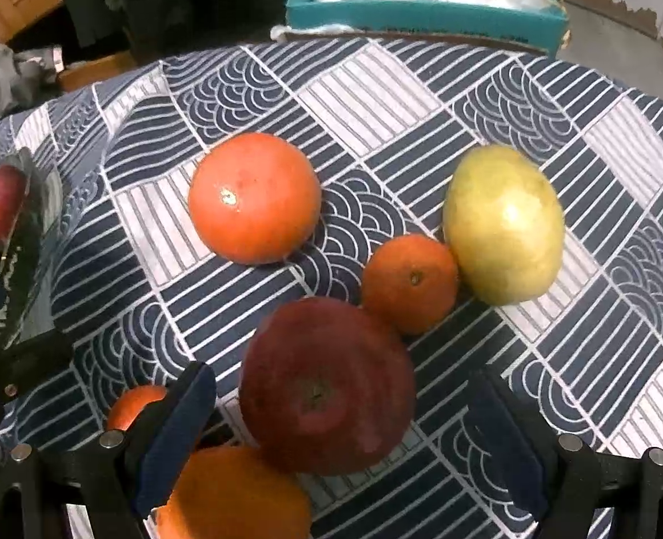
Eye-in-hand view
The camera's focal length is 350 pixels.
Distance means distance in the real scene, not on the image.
(1) distance point (584, 239) and point (214, 533)
Tell me briefly.
Solution: Estimated: 24.0 cm.
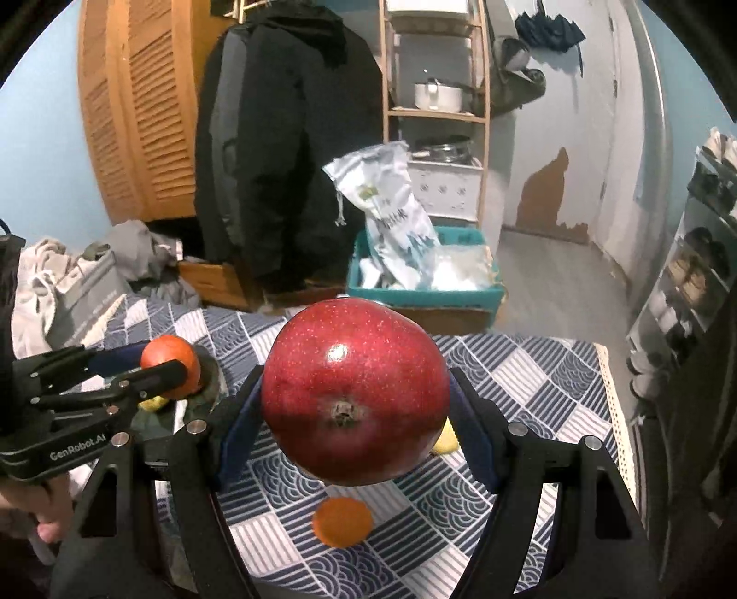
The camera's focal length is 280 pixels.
(2) distance point (469, 259) and point (400, 531)
Tell me briefly.
Solution: Estimated: 54.0 cm.
